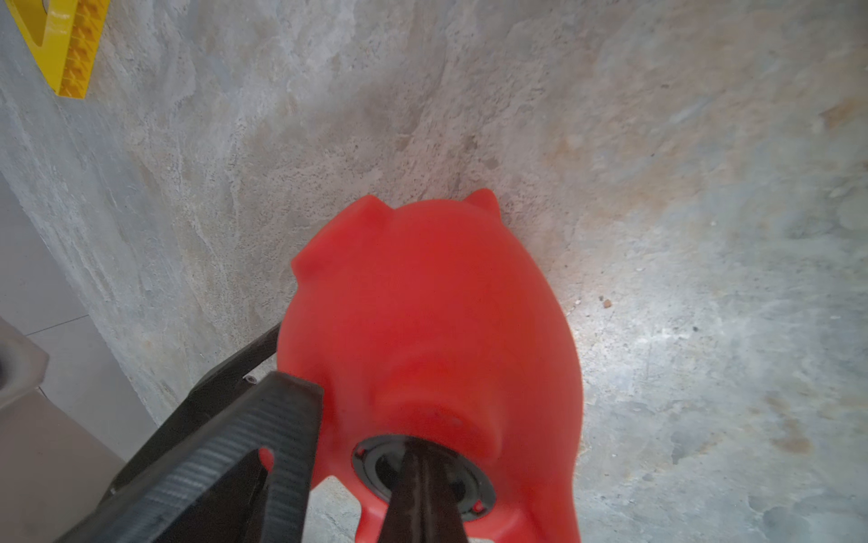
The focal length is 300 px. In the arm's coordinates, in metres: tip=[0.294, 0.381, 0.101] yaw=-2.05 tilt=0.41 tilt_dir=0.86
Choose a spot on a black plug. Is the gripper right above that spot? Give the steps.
Black plug: pixel (371, 463)
Where the gripper would land: (484, 326)
Gap right in the picture ≈ -0.013 m
Gap up in the picture ≈ 0.002 m
Picture right, in the arm's axes = (cos(yaw), sin(yaw)) = (cos(-2.05), sin(-2.05)) = (-0.461, -0.887)
Picture up, in the arm's axes = (-sin(yaw), cos(yaw)) = (0.887, -0.461)
Move = gap right × picture right + gap up × picture up = -0.013 × (-0.461, -0.887) + 0.002 × (0.887, -0.461) = (0.008, 0.011) m
Goal = tip + move = (0.294, 0.381) + (0.008, 0.011) = (0.302, 0.392) m
Length of the move = √(0.008² + 0.011²) = 0.014 m
Lined up (within 0.02 m)? 0.014 < 0.02, so yes
